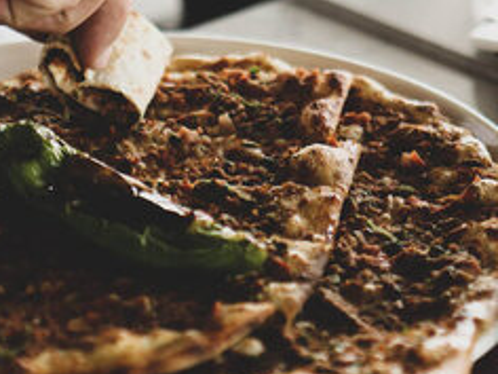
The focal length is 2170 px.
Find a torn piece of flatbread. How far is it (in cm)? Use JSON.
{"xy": [117, 75], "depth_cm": 87.1}
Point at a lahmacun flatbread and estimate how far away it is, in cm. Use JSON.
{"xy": [7, 279], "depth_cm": 77.3}
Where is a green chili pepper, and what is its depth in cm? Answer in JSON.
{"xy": [112, 206], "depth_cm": 78.3}
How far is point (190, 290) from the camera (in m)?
0.757
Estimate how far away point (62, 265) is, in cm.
78.0
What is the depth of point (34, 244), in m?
0.793
